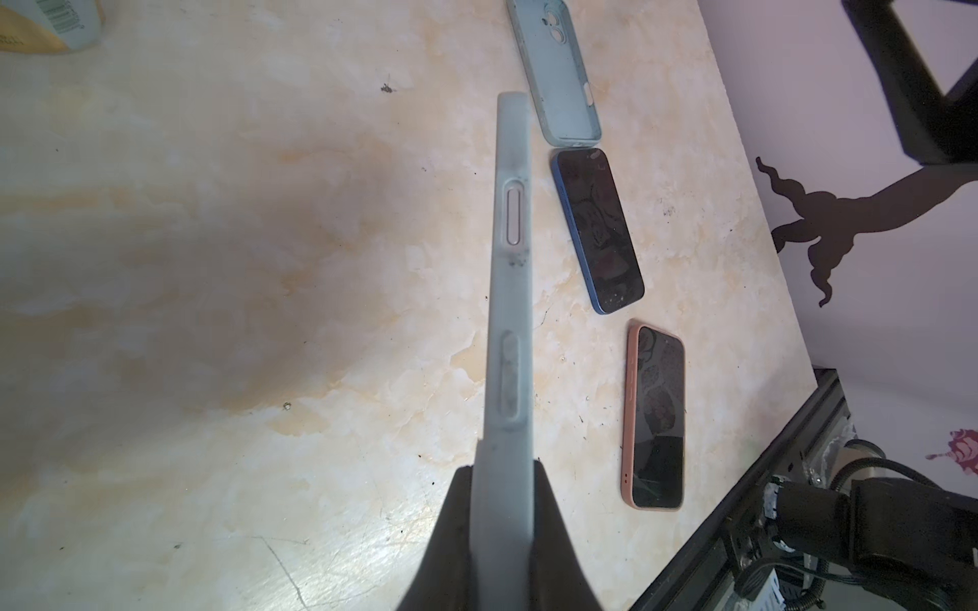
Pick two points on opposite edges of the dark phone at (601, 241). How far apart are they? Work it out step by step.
Actual size ≈ 14.8 cm
Edge pixels: (574, 149), (621, 307)
Apparent size = √((621 - 574)² + (307 - 149)²) = 165 px
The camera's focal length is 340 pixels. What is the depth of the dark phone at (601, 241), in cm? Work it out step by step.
Distance = focal length × actual size / apparent size = 340 × 14.8 / 165 = 30.5 cm
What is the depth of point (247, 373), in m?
0.177
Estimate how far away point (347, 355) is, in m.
0.203
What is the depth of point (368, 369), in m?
0.207
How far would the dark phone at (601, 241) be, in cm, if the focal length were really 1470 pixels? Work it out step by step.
Distance = focal length × actual size / apparent size = 1470 × 14.8 / 165 = 131.9 cm
